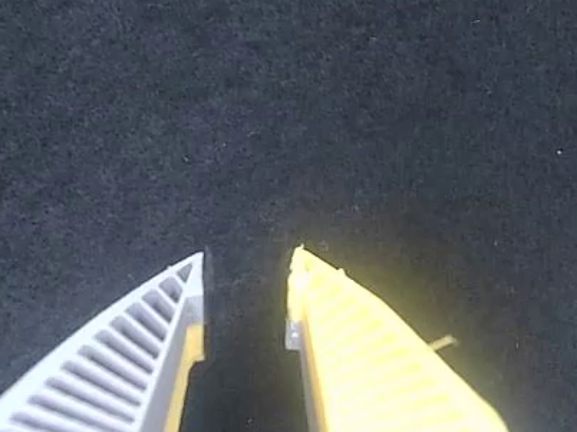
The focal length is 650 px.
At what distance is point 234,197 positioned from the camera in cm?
17.8

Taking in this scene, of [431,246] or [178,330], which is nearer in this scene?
[178,330]

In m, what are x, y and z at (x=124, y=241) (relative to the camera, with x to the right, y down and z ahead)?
(-0.042, 0.007, 0.167)

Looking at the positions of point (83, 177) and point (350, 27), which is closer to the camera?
point (83, 177)

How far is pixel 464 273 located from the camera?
0.657ft

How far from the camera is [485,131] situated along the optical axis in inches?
8.21

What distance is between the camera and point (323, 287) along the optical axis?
127 millimetres

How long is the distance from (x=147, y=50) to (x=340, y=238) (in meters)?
0.075

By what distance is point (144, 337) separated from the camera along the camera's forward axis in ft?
0.366

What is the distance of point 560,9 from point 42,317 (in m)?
0.193

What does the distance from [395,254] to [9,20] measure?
12.2 cm

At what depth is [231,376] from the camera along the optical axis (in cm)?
17.3

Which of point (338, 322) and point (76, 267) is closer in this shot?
point (338, 322)

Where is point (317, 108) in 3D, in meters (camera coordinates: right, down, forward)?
(0.009, -0.031, 0.189)

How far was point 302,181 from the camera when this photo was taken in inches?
7.27

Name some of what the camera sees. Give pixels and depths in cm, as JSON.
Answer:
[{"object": "black table", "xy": [412, 17], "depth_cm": 20.3}]

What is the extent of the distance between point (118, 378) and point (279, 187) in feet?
0.298

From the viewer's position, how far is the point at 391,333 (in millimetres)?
110
